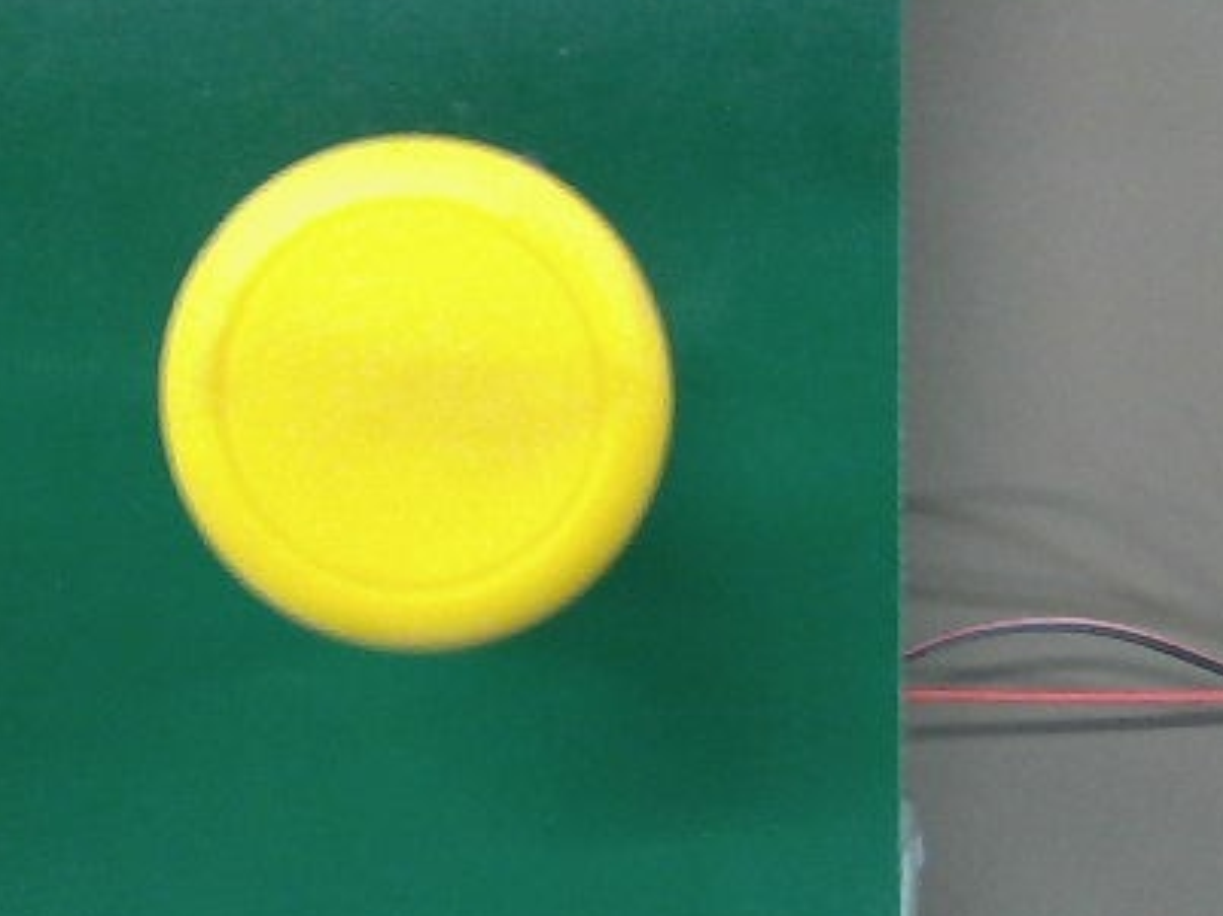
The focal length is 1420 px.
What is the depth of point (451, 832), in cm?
18.6
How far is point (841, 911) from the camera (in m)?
0.187
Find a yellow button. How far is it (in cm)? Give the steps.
Pixel: (421, 381)
Edges: (162, 392), (670, 392)
Apparent span = 670 − 162 = 508 px
Physical span ≈ 5.1 cm
Depth = focal length × physical span ÷ apparent span = 1420 × 5.1 ÷ 508 = 14.3 cm
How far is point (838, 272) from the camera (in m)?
0.177
